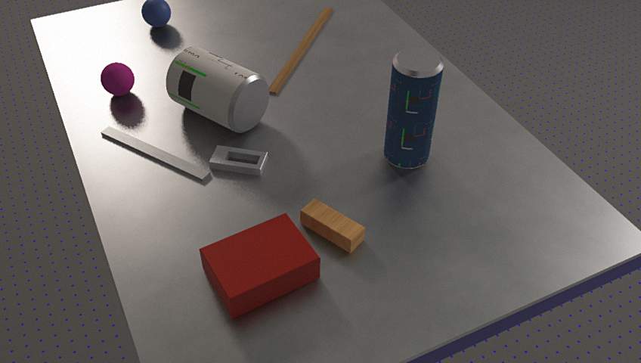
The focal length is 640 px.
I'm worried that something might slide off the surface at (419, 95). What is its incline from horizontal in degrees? Roughly 90 degrees.
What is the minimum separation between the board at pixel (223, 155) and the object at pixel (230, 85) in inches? Roughly 0.9 inches.
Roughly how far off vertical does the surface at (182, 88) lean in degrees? Roughly 19 degrees.
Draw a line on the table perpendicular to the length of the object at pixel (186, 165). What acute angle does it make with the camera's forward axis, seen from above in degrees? Roughly 31 degrees.
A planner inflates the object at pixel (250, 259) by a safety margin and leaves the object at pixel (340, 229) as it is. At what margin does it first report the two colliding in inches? Roughly 0.8 inches.
